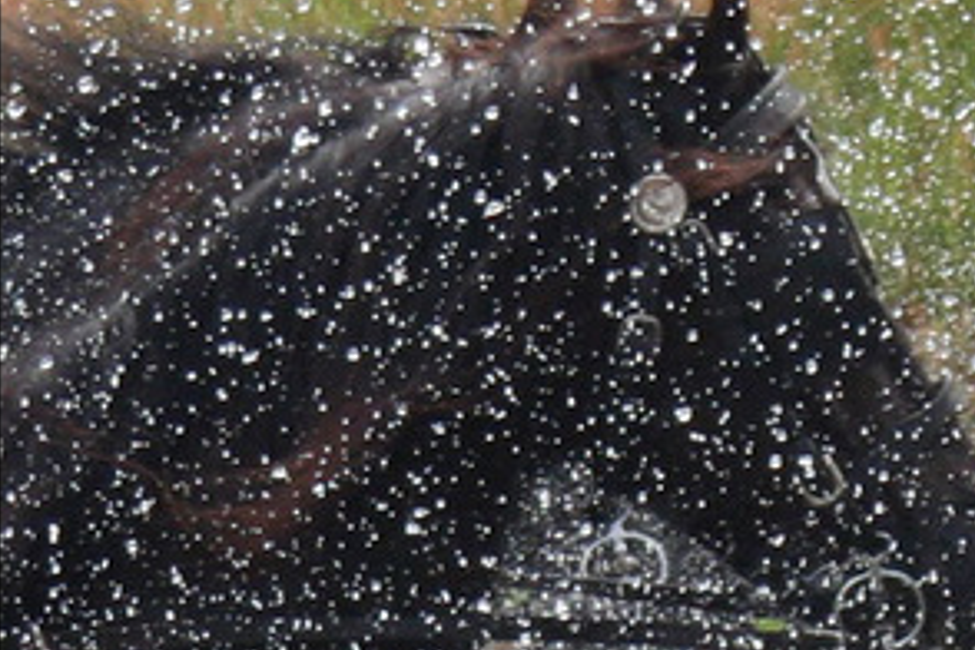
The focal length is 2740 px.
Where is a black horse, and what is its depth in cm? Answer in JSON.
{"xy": [426, 383], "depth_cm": 260.9}
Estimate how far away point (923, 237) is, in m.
3.779
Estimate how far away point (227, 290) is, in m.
2.565
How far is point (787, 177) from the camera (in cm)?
258.6
